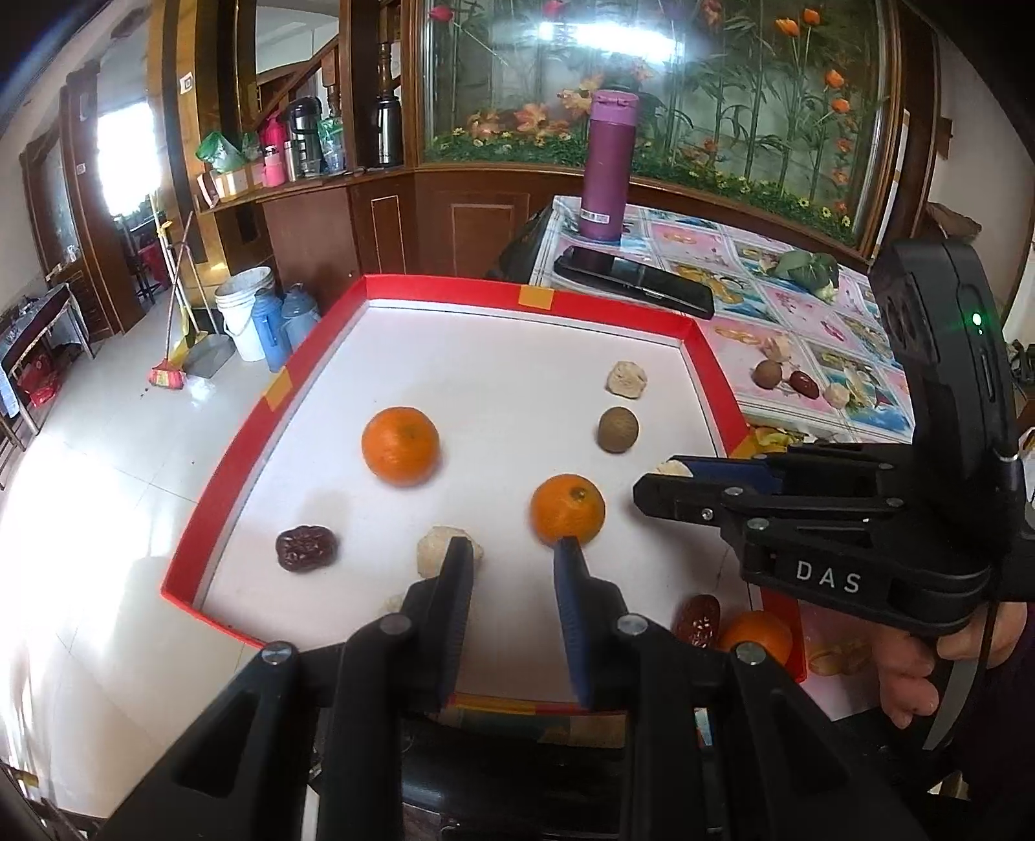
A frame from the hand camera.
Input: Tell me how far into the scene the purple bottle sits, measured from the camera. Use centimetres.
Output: 35.3
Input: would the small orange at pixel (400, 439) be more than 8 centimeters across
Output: No
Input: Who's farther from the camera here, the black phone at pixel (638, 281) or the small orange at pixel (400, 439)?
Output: black phone
